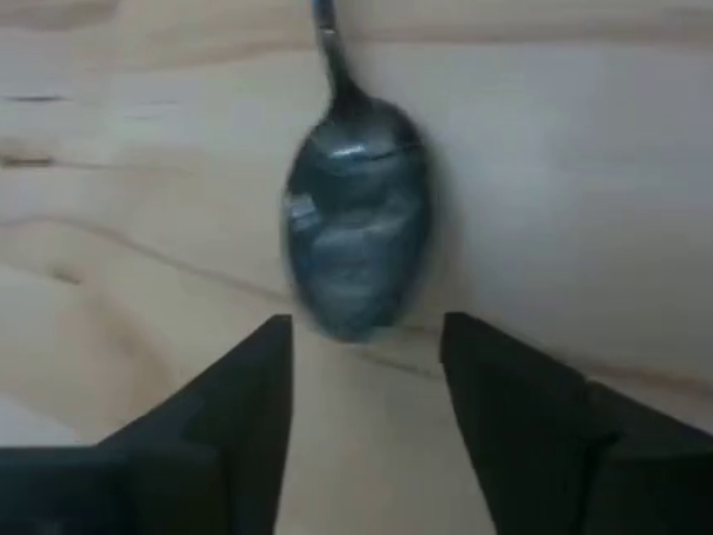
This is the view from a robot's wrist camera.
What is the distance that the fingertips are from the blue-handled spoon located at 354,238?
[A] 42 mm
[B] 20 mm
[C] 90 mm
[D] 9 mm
[B] 20 mm
